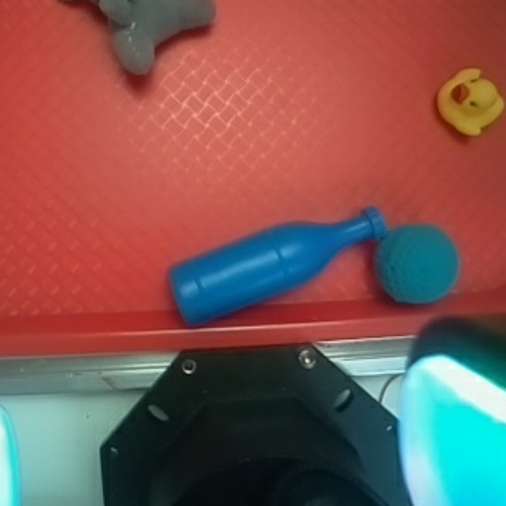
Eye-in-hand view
### Teleop here, how wide is the teal ball at [418, 263] so I can set the jaws, in metres? Digits only.
0.041

### What distance separates the teal ball at [418, 263] from the camera, in metres? Digits only.
0.261

